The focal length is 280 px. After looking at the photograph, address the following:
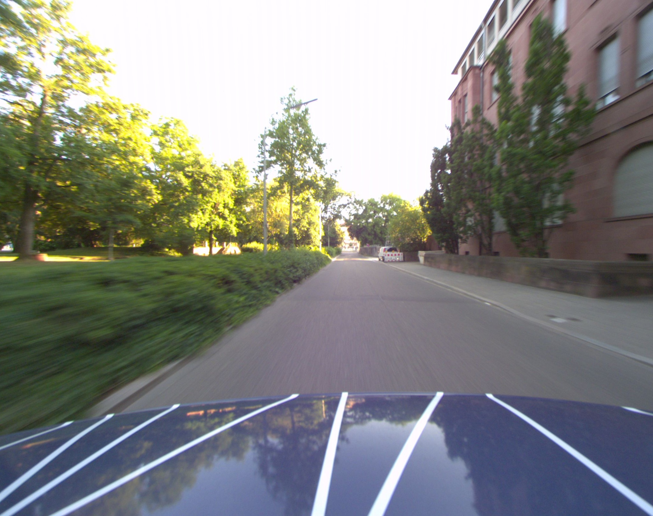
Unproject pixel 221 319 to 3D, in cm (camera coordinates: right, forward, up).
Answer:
(-200, 557, -117)

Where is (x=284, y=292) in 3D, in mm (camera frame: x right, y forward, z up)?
(-1427, 9967, -1184)

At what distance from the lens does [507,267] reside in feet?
37.9

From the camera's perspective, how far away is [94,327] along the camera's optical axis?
3465mm

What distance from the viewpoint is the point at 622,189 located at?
949cm

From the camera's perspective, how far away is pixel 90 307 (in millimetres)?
3835

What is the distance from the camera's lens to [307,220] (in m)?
50.2

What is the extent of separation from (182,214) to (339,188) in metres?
45.5

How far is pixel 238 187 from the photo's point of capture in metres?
34.0

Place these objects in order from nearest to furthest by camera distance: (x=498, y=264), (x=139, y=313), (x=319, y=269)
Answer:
(x=139, y=313), (x=498, y=264), (x=319, y=269)

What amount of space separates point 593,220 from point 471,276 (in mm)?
5818

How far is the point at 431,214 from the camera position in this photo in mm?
18940

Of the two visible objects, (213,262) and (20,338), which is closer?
(20,338)

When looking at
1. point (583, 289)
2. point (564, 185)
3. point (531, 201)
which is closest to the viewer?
point (583, 289)

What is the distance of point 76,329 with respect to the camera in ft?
11.3

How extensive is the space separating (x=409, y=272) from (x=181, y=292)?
1626 cm

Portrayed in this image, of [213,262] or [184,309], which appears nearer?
[184,309]

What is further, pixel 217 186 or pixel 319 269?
pixel 217 186

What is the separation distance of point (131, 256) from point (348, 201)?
155ft

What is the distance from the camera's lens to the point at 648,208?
8620mm

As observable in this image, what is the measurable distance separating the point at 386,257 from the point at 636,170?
80.2ft

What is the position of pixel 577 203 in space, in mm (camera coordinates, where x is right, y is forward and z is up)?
(10769, 11228, 2345)

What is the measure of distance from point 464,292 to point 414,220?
21.9 meters
